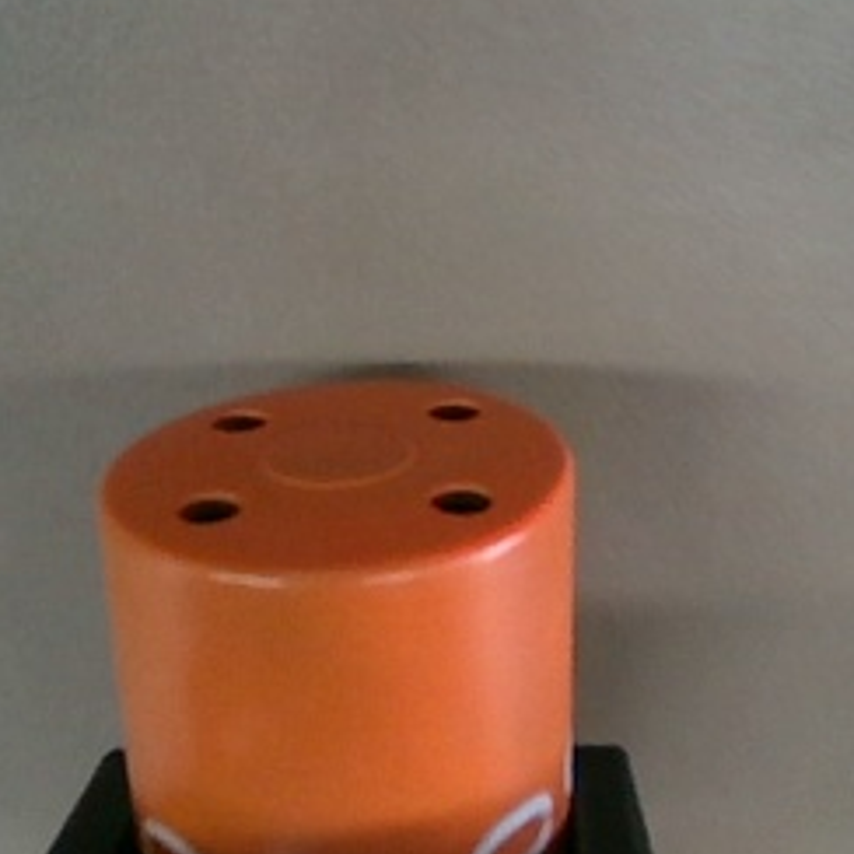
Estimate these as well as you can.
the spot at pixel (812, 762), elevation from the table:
0 centimetres
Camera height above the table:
15 centimetres
